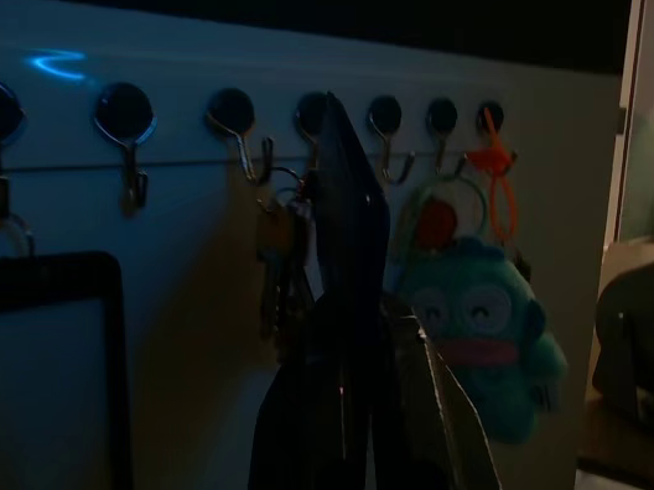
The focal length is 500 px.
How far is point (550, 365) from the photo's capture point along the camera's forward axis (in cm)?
25.1

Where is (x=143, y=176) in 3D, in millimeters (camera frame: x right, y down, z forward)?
(-63, -24, 169)

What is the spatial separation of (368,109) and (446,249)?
84 millimetres

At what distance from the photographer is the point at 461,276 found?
260 millimetres

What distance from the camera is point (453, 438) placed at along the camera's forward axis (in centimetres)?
6.9

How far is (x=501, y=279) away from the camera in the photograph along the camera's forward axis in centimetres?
25.6

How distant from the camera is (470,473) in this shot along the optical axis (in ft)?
0.217

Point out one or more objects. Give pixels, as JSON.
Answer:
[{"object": "keys", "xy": [284, 274]}]

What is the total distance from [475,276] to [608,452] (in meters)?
0.350

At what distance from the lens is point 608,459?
47.1cm

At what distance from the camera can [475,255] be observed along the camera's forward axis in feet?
0.857

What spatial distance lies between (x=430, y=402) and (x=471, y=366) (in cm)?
19.9

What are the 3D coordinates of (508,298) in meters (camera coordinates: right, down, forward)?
(0.092, 0.028, 0.254)

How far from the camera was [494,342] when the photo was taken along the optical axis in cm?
25.4
